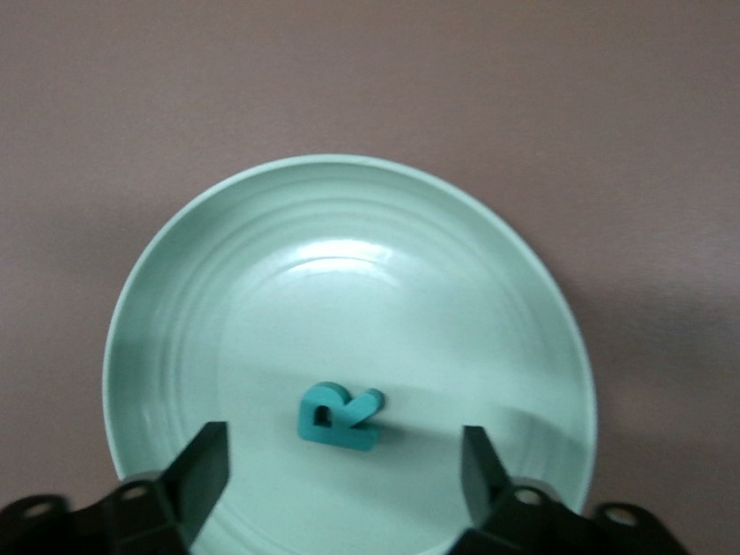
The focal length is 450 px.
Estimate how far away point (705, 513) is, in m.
0.18
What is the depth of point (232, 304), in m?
0.20
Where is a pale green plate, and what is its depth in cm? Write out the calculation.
Pixel: (347, 278)
Edges: (105, 354), (586, 354)
Size in pixels = 586 - 105 = 481 px
True size: about 19.2 cm
Distance = focal length * true size / size in pixels = 450 * 19.2 / 481 = 18.0 cm
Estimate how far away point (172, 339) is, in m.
0.20
